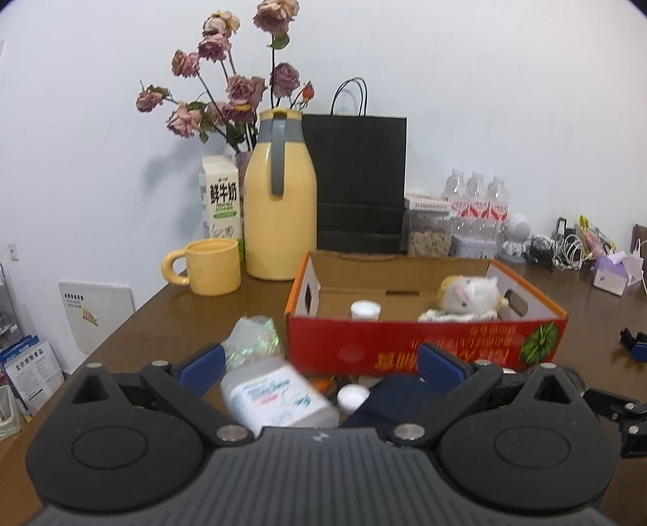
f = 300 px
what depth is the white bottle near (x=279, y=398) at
0.215 m
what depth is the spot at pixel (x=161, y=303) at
0.450 m
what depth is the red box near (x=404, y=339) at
0.276 m
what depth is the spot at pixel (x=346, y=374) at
0.294 m
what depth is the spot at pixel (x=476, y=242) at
0.648 m
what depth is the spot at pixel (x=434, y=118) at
0.676 m
